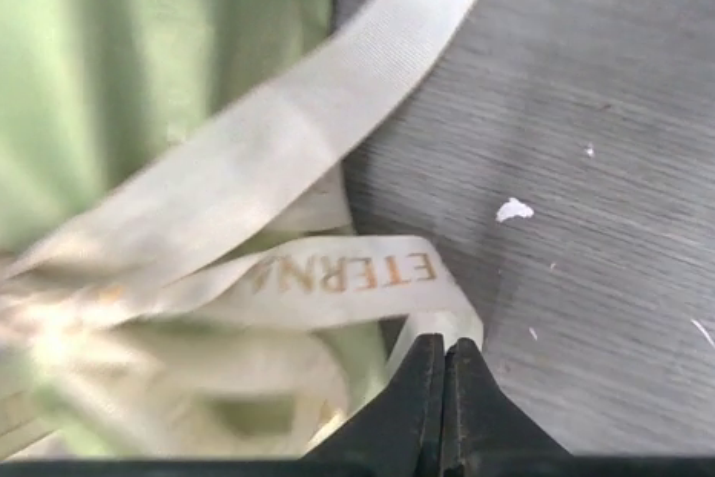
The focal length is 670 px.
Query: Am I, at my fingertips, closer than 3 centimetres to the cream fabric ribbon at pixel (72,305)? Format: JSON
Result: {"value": false}
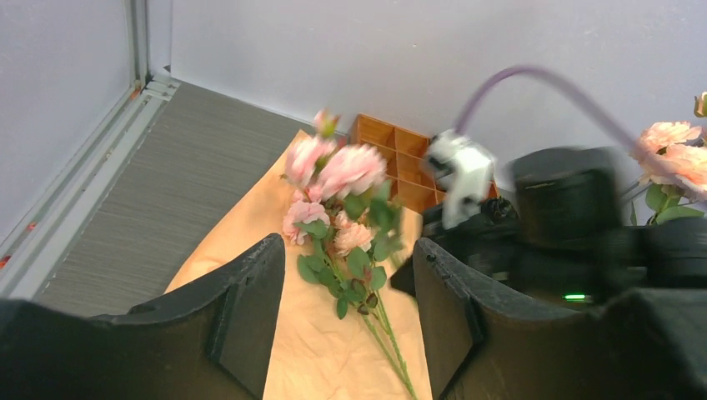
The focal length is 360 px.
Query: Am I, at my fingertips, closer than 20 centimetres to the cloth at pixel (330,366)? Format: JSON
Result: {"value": false}
